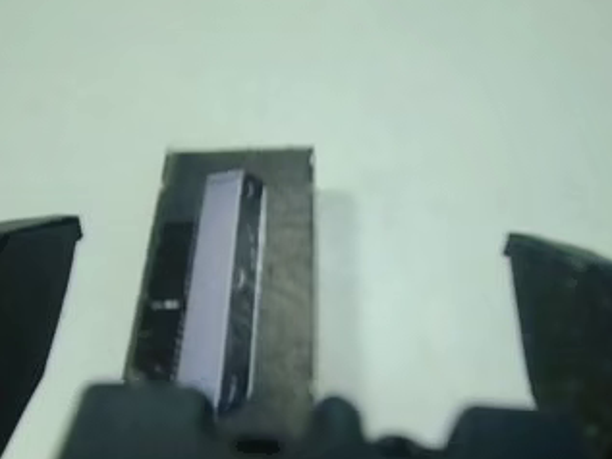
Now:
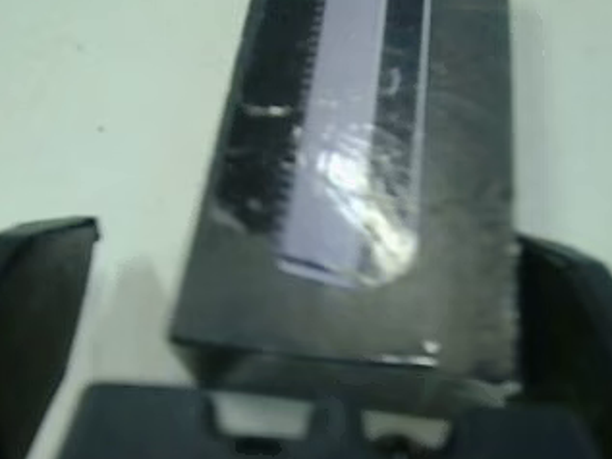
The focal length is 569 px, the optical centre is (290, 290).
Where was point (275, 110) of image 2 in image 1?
[168, 304]
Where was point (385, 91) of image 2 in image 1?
[236, 285]
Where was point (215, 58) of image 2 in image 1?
[137, 245]
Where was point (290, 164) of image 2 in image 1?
[179, 340]
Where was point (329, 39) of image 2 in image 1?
[202, 251]
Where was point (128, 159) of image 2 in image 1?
[80, 325]
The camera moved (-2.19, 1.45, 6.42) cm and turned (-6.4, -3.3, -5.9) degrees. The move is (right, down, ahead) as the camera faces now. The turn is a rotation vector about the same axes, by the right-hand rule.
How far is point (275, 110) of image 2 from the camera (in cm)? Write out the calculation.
Match in image 1: (168, 304)
Lens distortion: small
Corrected for the turn = (168, 304) rotated by (6.4, 3.3, 5.9) degrees = (204, 230)
Parallax in y = 230 - 110 = 120 px
Pixels from centre = 230 - 290 = -60 px
Depth = (focal length × move down - pixels from centre × move ahead) / parallax = (569 × 1.45 - (-60) × 6.42) / 120 = (825.05 - (-385.2)) / 120 = 1210.25 / 120 = 10.1 cm
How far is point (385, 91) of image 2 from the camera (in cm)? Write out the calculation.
Match in image 1: (236, 285)
Lens distortion: small
Corrected for the turn = (236, 285) rotated by (6.4, 3.3, 5.9) degrees = (273, 217)
Parallax in y = 217 - 91 = 126 px
Pixels from centre = 217 - 290 = -73 px
Depth = (focal length × move down - pixels from centre × move ahead) / parallax = (569 × 1.45 - (-73) × 6.42) / 126 = (825.05 - (-468.66)) / 126 = 1293.71 / 126 = 10.3 cm
